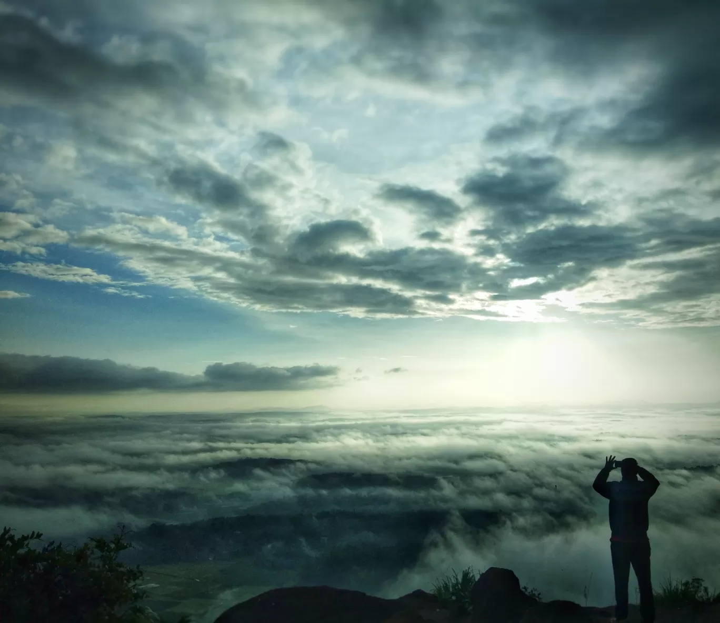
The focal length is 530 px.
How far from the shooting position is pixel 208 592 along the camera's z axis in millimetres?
55656

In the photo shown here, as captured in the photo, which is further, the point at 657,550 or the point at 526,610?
the point at 657,550

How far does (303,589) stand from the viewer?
15.2 metres

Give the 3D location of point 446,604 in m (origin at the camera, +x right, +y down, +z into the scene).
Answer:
(2.39, 8.14, 14.77)

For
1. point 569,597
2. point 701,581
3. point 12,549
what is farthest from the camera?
point 569,597

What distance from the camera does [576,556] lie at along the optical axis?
7725 centimetres

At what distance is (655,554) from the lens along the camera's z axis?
64.1 meters

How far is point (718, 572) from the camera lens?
55.4 feet

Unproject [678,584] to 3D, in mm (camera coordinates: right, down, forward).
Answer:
(7955, 6826, 13266)

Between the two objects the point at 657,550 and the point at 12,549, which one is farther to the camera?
the point at 657,550

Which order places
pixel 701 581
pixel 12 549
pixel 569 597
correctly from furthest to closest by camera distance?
pixel 569 597 > pixel 701 581 > pixel 12 549

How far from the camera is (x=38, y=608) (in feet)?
32.5

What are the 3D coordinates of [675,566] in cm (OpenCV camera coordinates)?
(3036, 2458, 5112)

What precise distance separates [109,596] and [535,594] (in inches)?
415

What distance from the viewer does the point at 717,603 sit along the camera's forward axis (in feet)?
41.0

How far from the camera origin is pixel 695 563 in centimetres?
5438

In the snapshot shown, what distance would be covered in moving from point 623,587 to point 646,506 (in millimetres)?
1676

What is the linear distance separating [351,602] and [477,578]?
3727mm

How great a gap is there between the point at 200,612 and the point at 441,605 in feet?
51.5

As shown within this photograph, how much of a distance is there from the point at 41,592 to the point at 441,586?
10.3 m

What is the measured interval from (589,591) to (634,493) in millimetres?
48698

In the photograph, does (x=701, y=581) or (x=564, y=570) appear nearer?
(x=701, y=581)

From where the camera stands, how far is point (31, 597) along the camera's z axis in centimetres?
994
